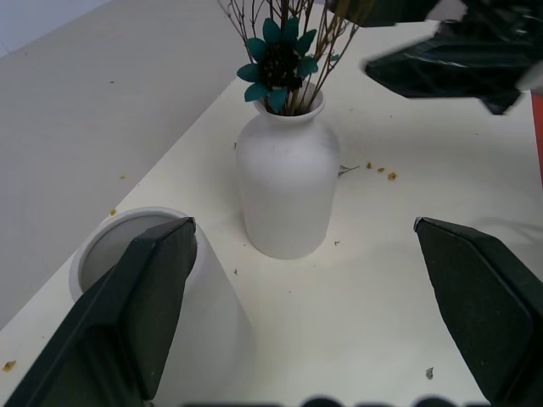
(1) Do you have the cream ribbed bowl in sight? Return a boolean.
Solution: False
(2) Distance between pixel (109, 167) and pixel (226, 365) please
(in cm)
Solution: Close to 27.7 cm.
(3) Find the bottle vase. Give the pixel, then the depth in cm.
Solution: (287, 191), 22.4 cm
